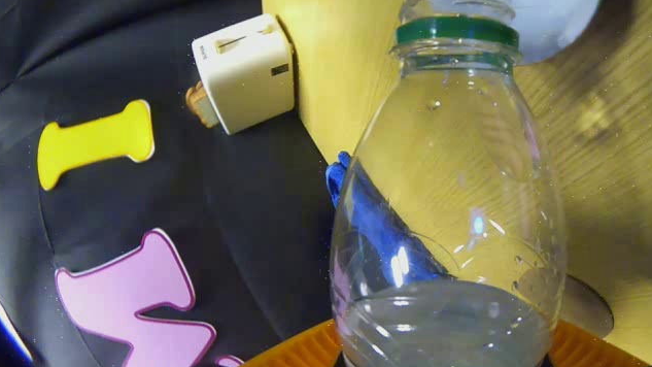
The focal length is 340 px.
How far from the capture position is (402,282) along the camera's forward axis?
8.4 centimetres

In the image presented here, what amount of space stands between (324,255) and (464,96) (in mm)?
464

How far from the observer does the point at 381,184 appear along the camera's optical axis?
87mm

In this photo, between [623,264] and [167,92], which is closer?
[623,264]

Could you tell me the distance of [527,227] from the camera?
73mm

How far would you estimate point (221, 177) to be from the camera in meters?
0.573

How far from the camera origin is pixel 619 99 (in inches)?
4.28

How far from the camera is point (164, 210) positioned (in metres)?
0.525

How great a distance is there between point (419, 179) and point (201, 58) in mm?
522

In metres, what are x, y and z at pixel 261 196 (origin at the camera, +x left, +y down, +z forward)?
(0.113, 0.026, 0.563)

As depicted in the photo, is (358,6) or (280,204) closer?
(358,6)

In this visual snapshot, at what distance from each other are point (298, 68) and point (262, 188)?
237 millimetres

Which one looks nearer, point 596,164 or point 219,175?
point 596,164

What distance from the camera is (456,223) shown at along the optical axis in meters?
0.077

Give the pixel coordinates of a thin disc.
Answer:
(588, 307)

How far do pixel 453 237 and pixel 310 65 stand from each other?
45.0 cm

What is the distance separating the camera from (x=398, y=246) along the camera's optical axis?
8.4cm

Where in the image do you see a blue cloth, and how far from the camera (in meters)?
(376, 215), 0.088 meters

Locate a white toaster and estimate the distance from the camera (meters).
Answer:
[244, 71], 0.490 meters

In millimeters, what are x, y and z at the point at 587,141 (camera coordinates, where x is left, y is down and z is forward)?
(-146, -25, 141)

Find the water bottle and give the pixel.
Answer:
[448, 215]
